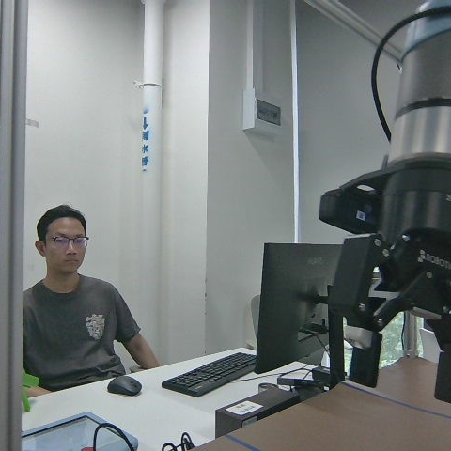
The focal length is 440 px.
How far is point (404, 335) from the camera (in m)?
1.319
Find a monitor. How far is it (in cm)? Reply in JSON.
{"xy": [297, 276], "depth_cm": 116.2}
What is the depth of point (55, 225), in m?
1.614
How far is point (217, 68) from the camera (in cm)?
251.9
